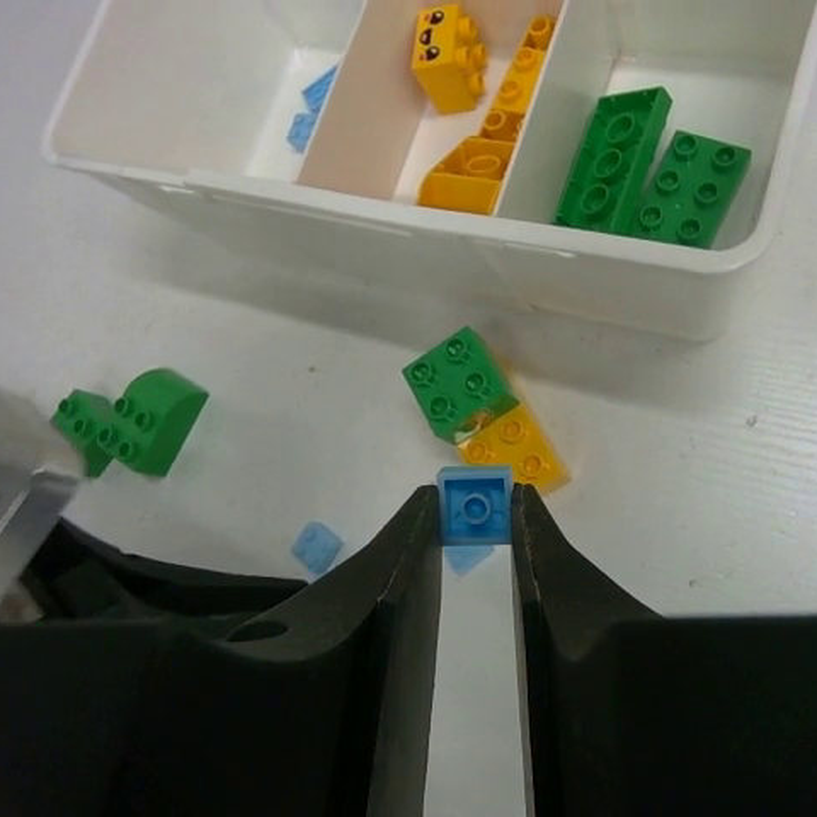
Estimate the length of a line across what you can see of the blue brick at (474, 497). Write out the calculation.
Real size ≈ 1.6 cm
Edges: (474, 467), (474, 543)
Size in the image = 543 - 467 = 76 px
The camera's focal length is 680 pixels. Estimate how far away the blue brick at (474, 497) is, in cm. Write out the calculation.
Depth = focal length × real size / size in the image = 680 × 1.6 / 76 = 14.3 cm
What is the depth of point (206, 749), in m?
0.039
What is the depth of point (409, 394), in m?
0.299
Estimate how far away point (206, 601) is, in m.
0.226
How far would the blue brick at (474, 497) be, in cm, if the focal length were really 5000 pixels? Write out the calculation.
Depth = focal length × real size / size in the image = 5000 × 1.6 / 76 = 105.3 cm
